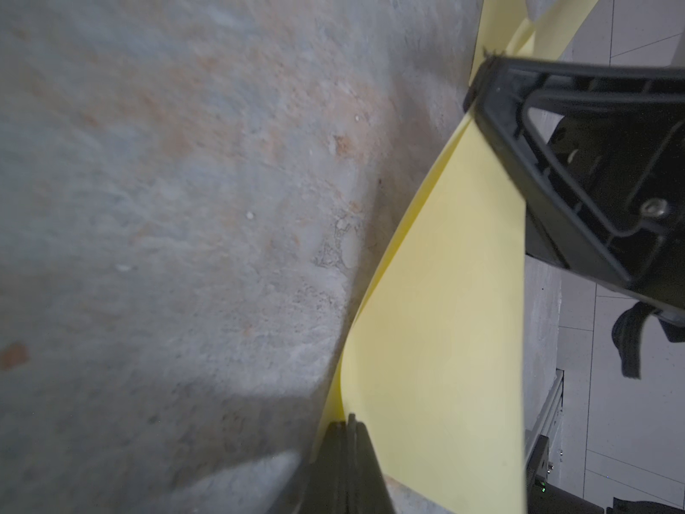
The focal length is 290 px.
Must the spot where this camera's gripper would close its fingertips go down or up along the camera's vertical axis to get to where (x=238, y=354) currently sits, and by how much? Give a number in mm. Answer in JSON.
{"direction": "up", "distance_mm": 32}

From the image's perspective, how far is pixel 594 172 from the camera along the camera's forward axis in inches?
4.10

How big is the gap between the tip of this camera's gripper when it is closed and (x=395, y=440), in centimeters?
2.2

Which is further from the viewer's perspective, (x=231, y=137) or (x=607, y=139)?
(x=607, y=139)

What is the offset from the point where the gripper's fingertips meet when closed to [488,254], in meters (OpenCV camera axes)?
(0.051, -0.054, 0.011)

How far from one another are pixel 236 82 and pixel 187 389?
64 mm

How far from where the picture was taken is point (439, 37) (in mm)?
130

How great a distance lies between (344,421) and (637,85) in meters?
0.140

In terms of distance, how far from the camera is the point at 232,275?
0.067 m

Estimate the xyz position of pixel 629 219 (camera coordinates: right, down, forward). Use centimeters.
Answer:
(9.9, -1.2, 9.6)

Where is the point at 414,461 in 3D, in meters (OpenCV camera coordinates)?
(0.028, 0.074, 0.107)

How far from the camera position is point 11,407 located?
44mm

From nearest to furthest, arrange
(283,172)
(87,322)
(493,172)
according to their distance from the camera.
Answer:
(87,322) < (283,172) < (493,172)

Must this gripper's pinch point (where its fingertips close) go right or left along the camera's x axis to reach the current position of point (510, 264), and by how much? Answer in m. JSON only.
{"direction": "right", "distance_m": 0.061}

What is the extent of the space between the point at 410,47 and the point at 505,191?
0.065 metres

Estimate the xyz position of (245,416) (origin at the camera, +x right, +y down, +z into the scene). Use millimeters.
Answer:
(-24, 37, 70)

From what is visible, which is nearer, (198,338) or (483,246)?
(198,338)

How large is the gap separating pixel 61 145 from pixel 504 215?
119mm

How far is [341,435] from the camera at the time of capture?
3.28 inches

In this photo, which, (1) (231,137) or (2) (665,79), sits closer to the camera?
(1) (231,137)

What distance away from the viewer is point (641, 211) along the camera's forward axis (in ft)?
0.315

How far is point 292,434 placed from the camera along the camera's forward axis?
8.0cm

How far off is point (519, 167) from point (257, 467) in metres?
0.116

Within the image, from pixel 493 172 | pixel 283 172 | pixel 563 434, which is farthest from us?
pixel 563 434

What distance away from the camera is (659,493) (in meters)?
0.492

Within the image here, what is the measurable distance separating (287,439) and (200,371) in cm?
3.3

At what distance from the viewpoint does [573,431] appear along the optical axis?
56.5cm
